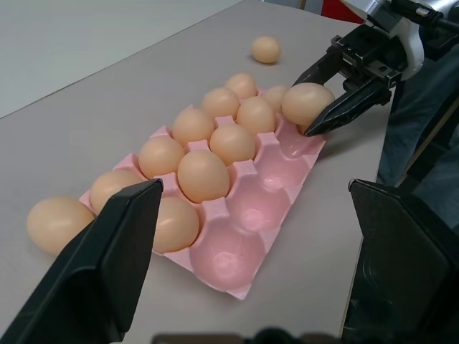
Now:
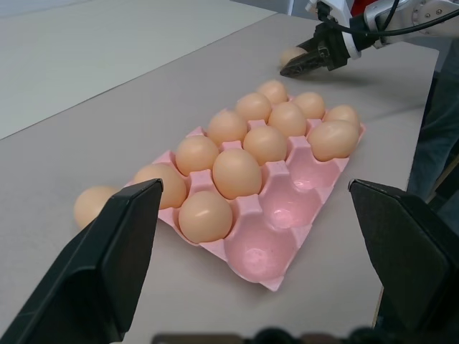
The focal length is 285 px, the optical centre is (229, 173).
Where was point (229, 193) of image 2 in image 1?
[195, 196]
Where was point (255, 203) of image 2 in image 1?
[222, 207]
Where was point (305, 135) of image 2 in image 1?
[274, 131]
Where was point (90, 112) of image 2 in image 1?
[48, 111]
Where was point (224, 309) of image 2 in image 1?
[193, 319]
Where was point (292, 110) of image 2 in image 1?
[261, 105]
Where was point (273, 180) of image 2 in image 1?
[241, 181]
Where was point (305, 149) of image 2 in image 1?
[274, 146]
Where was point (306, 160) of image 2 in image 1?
[275, 157]
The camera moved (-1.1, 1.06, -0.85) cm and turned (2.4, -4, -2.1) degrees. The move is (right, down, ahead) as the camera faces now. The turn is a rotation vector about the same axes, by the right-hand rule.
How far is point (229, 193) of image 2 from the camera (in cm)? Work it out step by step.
Same point in image 1: (195, 196)
Lens distortion: small
With the camera's turn undone = (195, 196) rotated by (-2.4, 4, 2.1) degrees = (214, 207)
Disparity in x = 214 - 229 = -15 px
Pixels from centre = 214 - 229 = -15 px
Depth = (focal length * move right - pixels from centre * move ahead) / disparity = (285 * (-1.1) - (-15) * (-0.85)) / (-15) = (-313.5 - 12.75) / (-15) = -326.25 / (-15) = 21.8 cm
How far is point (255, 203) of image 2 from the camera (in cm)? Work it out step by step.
Same point in image 1: (222, 207)
Lens distortion: small
With the camera's turn undone = (222, 207) rotated by (-2.4, 4, 2.1) degrees = (240, 219)
Disparity in y = 219 - 203 = 16 px
Pixels from centre = 219 - 173 = 46 px
Depth = (focal length * move down - pixels from centre * move ahead) / disparity = (285 * 1.06 - 46 * (-0.85)) / 16 = (302.1 - (-39.1)) / 16 = 341.2 / 16 = 21.3 cm
